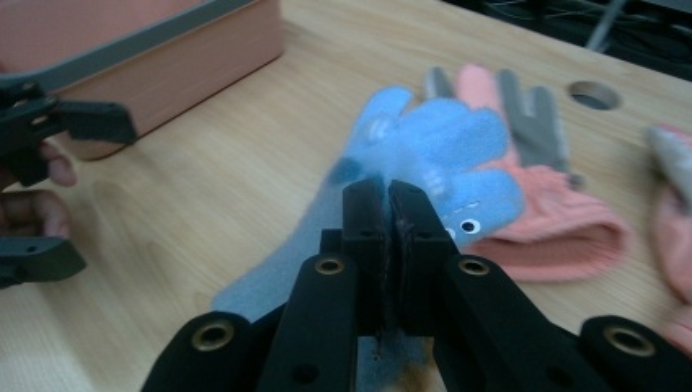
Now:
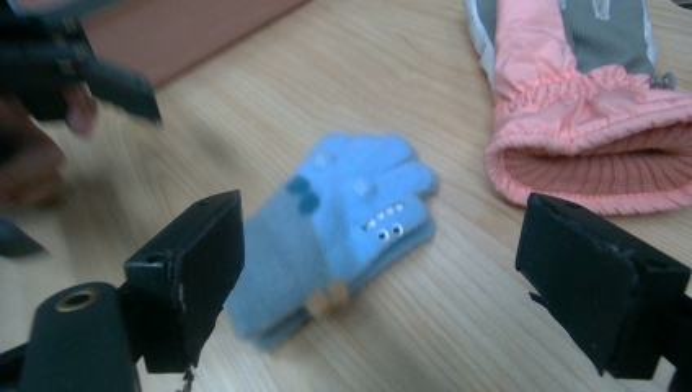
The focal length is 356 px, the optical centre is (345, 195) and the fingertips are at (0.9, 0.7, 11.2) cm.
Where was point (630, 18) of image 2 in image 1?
[547, 116]
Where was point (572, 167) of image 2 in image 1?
[525, 249]
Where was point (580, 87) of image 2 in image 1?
[525, 183]
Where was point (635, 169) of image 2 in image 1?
[565, 249]
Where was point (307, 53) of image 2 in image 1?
[282, 116]
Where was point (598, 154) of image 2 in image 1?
[543, 241]
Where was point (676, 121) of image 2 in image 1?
[594, 224]
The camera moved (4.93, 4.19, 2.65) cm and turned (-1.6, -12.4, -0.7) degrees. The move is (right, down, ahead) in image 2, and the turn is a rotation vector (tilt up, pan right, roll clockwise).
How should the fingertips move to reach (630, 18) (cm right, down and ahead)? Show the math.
Same point in image 1: (547, 116)
Lens distortion: small
Corrected for the turn = (547, 116) rotated by (1.6, 12.4, 0.7) degrees = (669, 94)
Parallax in y = 94 - 18 = 76 px
Pixels from centre = 94 - 195 = -101 px
Depth = (focal length * move down - pixels from centre * move ahead) / parallax = (356 * 4.19 - (-101) * 2.65) / 76 = (1491.64 - (-267.65)) / 76 = 1759.29 / 76 = 23.1 cm
Right of the camera: about 18.7 cm
Down from the camera: about -11.6 cm
Offset = (right, down, depth) - fingertips = (18.7, -11.6, 23.1) - (0.9, 0.7, 11.2) = (17.8, -12.3, 11.9) cm
If I closed now, would that point be between the fingertips? no
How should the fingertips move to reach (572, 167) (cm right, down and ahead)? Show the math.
Same point in image 1: (525, 249)
Lens distortion: small
Corrected for the turn = (525, 249) rotated by (1.6, 12.4, 0.7) degrees = (634, 249)
Parallax in y = 249 - 167 = 82 px
Pixels from centre = 249 - 195 = 54 px
Depth = (focal length * move down - pixels from centre * move ahead) / parallax = (356 * 4.19 - 54 * 2.65) / 82 = (1491.64 - 143.1) / 82 = 1348.54 / 82 = 16.4 cm
Right of the camera = (x - centre x) * depth / focal length = (572 - 345) * 16.4 / 356 = 10.5 cm
Down from the camera = (y - centre y) * depth / focal length = (167 - 195) * 16.4 / 356 = -1.3 cm
Offset = (right, down, depth) - fingertips = (10.5, -1.3, 16.4) - (0.9, 0.7, 11.2) = (9.6, -2.0, 5.2) cm
If I closed now, would that point be between the fingertips? no
